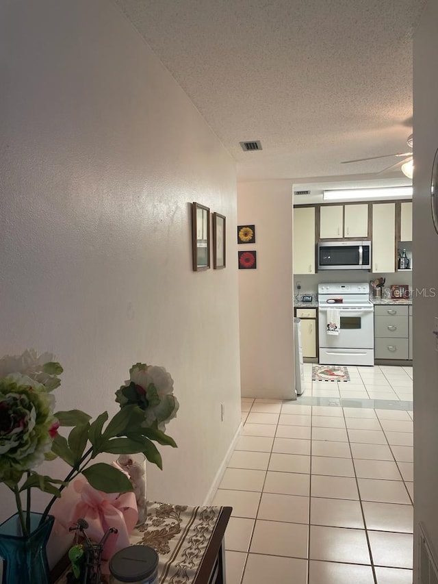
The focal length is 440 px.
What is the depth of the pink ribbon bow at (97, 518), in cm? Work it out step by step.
Opposite edges: (57, 499), (129, 543)
Actual size ≈ 20.7 cm
Size in the image = √((129 - 57)² + (543 - 499)²) = 84 px
Depth = focal length · actual size / size in the image = 440 · 20.7 / 84 = 108.4 cm
